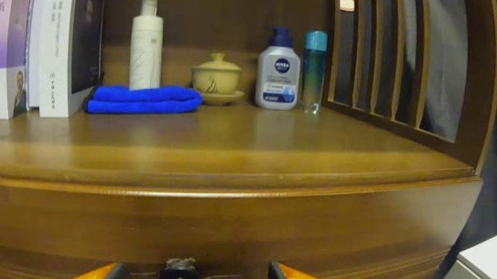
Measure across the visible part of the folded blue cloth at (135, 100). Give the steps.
Physical size ≈ 13.2 cm
Edges: (88, 100), (201, 100)
Size in the image = 201 − 88 = 113 px
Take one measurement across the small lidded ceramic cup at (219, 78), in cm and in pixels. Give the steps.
Physical size ≈ 7.3 cm
Edges: (190, 82), (242, 76)
Size in the image = √((242 − 190)² + (82 − 76)²) = 52 px
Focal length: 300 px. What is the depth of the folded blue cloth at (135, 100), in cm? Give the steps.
Depth = focal length × physical size / size in the image = 300 × 13.2 / 113 = 35.0 cm
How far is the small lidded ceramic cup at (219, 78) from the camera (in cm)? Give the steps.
Depth = focal length × physical size / size in the image = 300 × 7.3 / 52 = 42.1 cm
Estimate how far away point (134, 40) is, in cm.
36.9
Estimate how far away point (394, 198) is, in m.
0.172
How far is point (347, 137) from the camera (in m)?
0.281
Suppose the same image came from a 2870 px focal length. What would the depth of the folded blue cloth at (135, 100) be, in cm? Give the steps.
Depth = focal length × physical size / size in the image = 2870 × 13.2 / 113 = 335.3 cm
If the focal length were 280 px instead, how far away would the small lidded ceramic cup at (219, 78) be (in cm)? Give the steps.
Depth = focal length × physical size / size in the image = 280 × 7.3 / 52 = 39.3 cm
